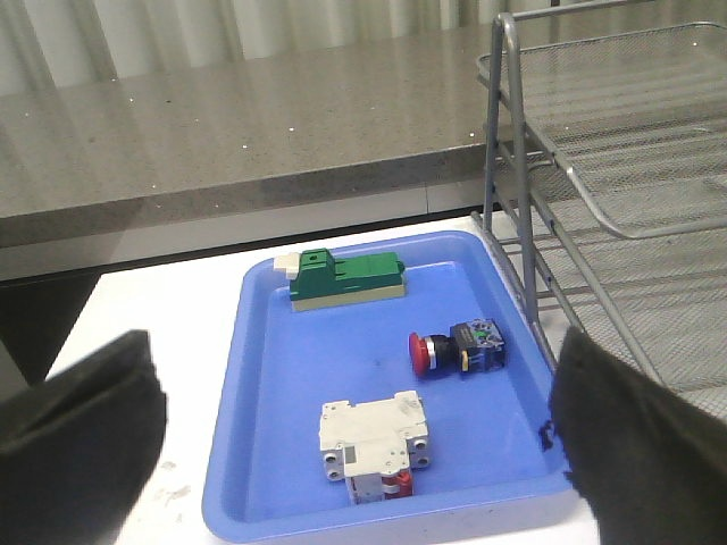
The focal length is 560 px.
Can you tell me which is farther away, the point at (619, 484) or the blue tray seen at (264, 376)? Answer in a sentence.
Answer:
Of the point at (619, 484) and the blue tray seen at (264, 376), the one farther from the camera is the blue tray seen at (264, 376).
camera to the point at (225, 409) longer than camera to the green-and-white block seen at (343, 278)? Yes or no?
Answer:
no
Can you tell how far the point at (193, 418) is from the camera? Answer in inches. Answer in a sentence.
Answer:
The point at (193, 418) lies at roughly 18.8 inches from the camera.
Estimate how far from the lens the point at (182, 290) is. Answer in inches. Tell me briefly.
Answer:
The depth at the point at (182, 290) is 25.5 inches.
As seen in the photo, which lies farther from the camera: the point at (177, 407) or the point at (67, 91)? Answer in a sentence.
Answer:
For the point at (177, 407) versus the point at (67, 91), the deeper object is the point at (67, 91).
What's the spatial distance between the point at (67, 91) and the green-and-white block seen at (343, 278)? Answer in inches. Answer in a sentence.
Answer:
Going straight from the point at (67, 91) to the green-and-white block seen at (343, 278) covers 35.3 inches.
